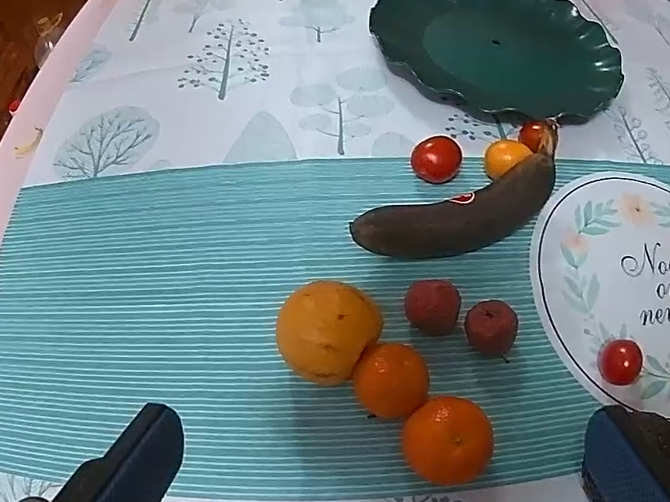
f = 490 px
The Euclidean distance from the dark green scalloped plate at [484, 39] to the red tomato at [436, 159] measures 0.188 meters.
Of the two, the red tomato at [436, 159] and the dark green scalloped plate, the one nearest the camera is the red tomato.
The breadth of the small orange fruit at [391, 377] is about 0.038 meters.
